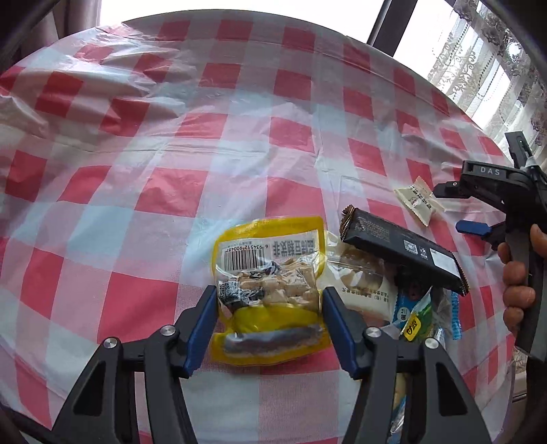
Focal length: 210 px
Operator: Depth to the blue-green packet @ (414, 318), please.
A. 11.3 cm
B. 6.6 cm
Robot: A.
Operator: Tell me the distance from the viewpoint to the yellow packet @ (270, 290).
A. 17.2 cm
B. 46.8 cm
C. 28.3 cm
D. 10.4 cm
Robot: D.
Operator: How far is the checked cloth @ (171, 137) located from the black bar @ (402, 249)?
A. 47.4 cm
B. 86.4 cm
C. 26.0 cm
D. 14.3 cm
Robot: C.
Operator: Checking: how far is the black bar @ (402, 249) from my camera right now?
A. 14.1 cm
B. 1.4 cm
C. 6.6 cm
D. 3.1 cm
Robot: A.
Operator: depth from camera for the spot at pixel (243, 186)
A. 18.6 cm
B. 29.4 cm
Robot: A.
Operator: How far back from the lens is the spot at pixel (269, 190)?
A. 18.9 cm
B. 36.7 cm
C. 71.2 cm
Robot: A.
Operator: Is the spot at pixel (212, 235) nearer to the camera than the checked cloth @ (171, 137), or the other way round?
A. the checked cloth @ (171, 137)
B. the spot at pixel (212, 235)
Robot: B.
